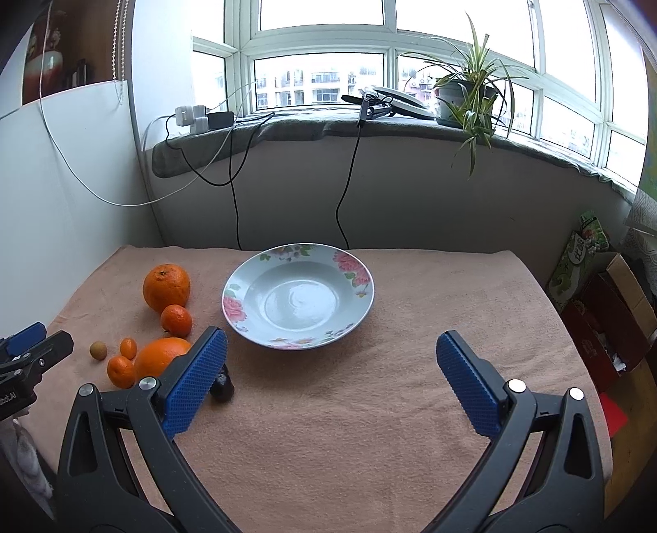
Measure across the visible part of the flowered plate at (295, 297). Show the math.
Actual span ≈ 17.3 cm
Opposite edges: (224, 314), (372, 279)
Apparent span = √((372 − 224)² + (314 − 279)²) = 152 px
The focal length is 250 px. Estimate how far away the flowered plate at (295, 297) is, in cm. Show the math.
Depth = focal length × actual span ÷ apparent span = 250 × 17.3 ÷ 152 = 28.5 cm
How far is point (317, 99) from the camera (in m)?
1.055
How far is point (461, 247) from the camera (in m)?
0.540
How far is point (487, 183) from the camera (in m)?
0.450
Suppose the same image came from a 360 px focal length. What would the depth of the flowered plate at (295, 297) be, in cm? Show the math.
Depth = focal length × actual span ÷ apparent span = 360 × 17.3 ÷ 152 = 41.0 cm
